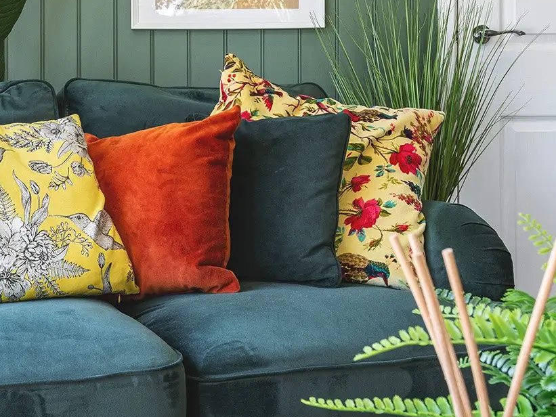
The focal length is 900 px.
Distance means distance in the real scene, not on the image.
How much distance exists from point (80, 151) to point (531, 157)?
172cm

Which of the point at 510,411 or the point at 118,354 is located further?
the point at 118,354

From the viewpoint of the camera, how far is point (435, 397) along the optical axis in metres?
1.71

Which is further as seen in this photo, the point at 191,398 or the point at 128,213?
the point at 128,213

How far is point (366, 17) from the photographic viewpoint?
3.01m

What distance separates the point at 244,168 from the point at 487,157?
125 centimetres

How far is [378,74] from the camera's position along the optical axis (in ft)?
9.70

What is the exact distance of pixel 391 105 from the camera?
9.19 ft

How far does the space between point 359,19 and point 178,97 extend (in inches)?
34.3

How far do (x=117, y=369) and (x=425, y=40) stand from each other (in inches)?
75.9

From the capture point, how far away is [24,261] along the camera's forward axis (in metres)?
1.75

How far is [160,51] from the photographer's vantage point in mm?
2925

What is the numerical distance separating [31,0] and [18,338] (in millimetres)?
1652

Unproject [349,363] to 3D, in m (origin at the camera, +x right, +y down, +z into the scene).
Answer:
(0.12, 0.27, 1.63)

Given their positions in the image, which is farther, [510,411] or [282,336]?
[282,336]

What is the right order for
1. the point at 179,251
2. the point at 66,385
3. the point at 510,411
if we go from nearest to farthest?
the point at 510,411 → the point at 66,385 → the point at 179,251

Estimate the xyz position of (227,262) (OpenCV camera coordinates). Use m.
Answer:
(-0.12, 0.12, 2.04)

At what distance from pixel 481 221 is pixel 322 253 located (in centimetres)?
35

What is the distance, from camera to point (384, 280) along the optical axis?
211 cm

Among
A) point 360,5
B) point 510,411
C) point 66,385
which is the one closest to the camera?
point 510,411

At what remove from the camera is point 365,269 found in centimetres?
212

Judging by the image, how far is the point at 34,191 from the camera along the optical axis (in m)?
1.79

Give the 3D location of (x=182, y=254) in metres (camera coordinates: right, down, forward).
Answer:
(-0.21, 0.10, 1.93)
